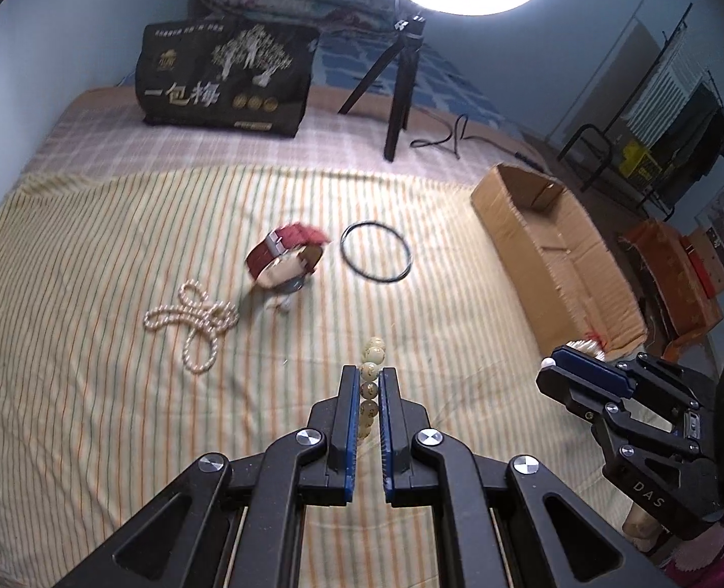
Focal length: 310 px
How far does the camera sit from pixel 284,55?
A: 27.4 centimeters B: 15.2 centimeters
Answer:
A
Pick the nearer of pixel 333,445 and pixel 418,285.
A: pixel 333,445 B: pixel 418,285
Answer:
A
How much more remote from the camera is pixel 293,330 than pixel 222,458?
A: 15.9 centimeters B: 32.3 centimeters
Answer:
A
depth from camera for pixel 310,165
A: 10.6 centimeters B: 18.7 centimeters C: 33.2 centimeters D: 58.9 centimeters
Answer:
C
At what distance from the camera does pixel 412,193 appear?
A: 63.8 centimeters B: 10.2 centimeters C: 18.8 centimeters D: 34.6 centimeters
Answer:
D
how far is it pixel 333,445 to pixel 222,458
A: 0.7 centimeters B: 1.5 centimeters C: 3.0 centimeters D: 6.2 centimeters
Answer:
C
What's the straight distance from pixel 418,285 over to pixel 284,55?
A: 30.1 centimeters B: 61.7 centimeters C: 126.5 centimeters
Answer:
A
